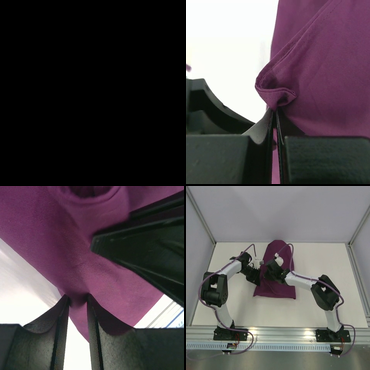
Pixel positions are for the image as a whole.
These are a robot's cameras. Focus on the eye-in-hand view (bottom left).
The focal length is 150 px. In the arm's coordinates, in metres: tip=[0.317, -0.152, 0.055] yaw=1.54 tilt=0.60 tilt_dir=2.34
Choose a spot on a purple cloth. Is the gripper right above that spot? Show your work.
Purple cloth: pixel (64, 245)
Where the gripper would land: (77, 298)
Error right in the image ≈ -0.012 m
Error up in the image ≈ 0.053 m
Image right, in the arm's axes = (cos(yaw), sin(yaw)) = (cos(1.54), sin(1.54)) = (0.031, 1.000)
Image up, in the arm's axes = (-sin(yaw), cos(yaw)) = (-1.000, 0.031)
Move = error right * image right + error up * image up = -0.012 * (0.031, 1.000) + 0.053 * (-1.000, 0.031) = (-0.053, -0.010) m
Target = tip + move = (0.317, -0.152) + (-0.053, -0.010) = (0.264, -0.162) m
Length of the move = sqrt((-0.053)^2 + (-0.010)^2) = 0.054 m
Lined up (within 0.02 m)? 0.054 >= 0.02, so no
